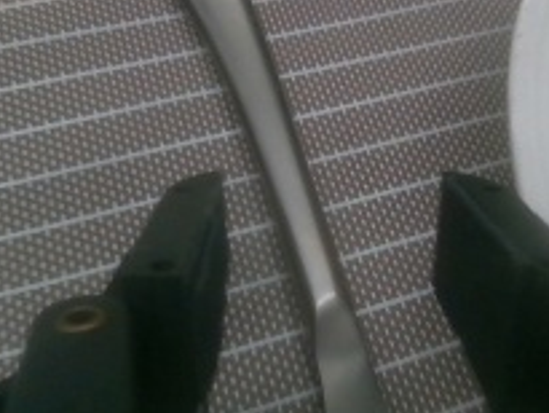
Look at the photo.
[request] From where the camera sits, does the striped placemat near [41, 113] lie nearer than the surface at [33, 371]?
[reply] No
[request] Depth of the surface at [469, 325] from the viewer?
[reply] 8.8 cm
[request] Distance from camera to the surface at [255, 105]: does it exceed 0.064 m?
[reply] Yes
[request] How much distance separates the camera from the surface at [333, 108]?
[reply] 14.8 cm
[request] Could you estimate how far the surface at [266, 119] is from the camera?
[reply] 14.1 cm
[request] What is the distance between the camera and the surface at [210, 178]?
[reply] 10.1 cm
